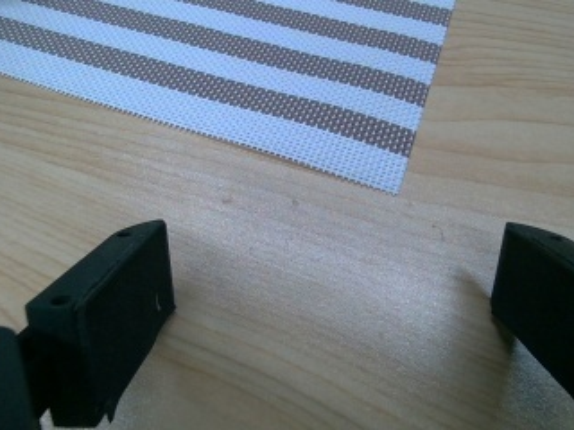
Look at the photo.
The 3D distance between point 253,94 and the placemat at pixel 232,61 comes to 1.8 centimetres.
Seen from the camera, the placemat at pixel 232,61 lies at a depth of 14.4 centimetres.
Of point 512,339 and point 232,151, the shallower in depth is point 512,339.
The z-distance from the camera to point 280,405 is 9.1 centimetres.
